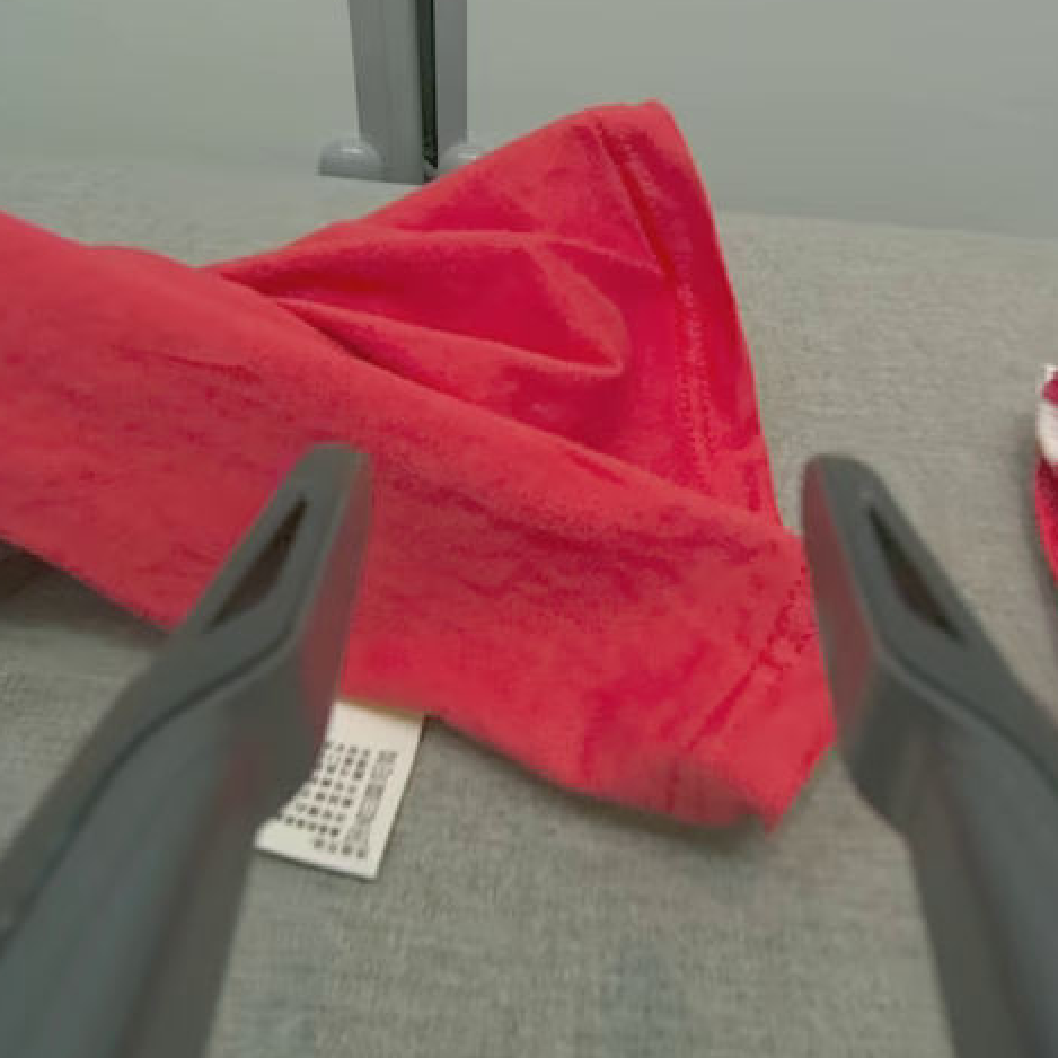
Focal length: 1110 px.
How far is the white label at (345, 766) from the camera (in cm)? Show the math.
True size ~ 2.7 cm
Edge pixels: (314, 865), (365, 706)
Size in the image = sqrt((365 - 314)**2 + (865 - 706)**2) = 167 px
Depth = focal length * true size / size in the image = 1110 * 2.7 / 167 = 17.9 cm
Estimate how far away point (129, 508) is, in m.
0.18
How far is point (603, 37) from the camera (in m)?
0.60
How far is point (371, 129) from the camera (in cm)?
64.1
